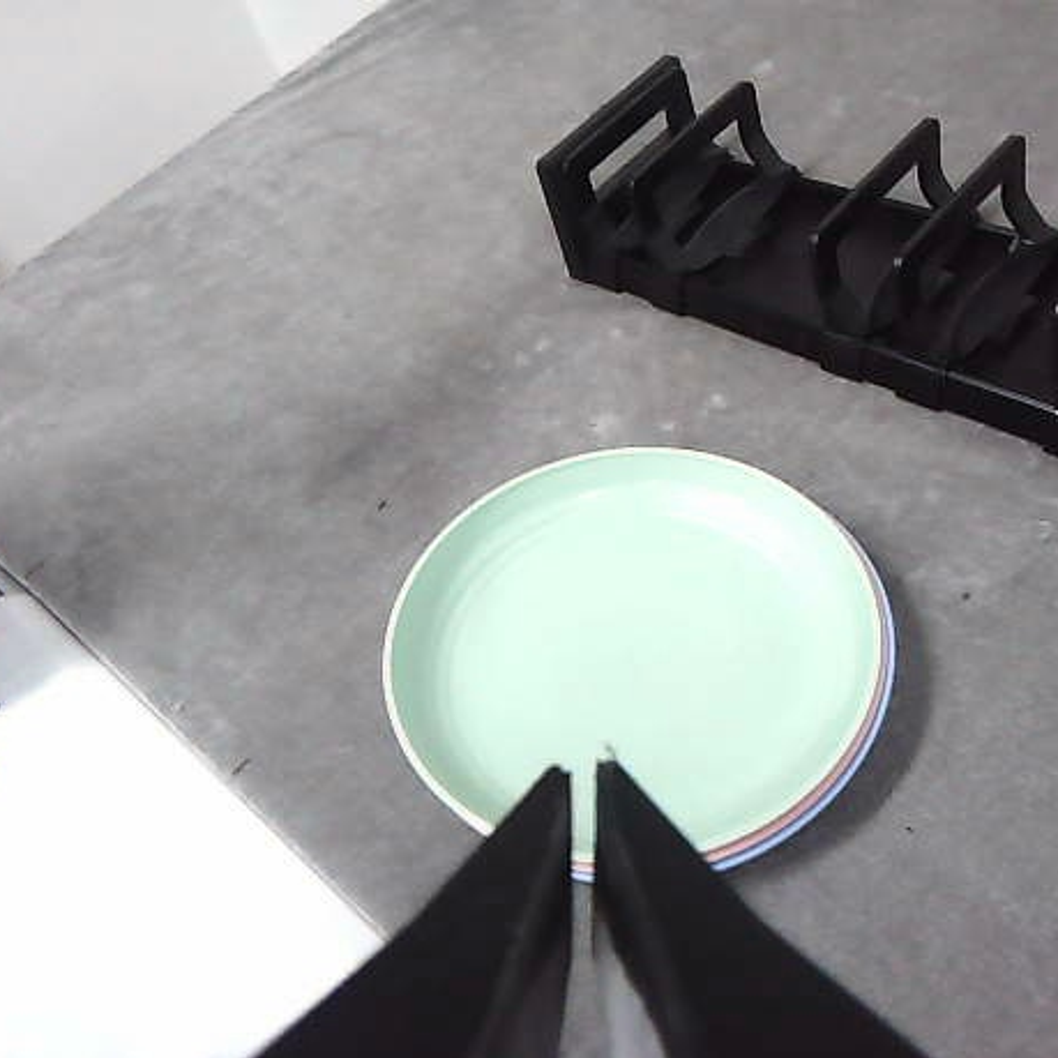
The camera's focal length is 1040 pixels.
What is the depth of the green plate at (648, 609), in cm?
42.5
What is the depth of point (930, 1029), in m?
0.341
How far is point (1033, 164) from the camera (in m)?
0.589
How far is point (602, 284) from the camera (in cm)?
62.6
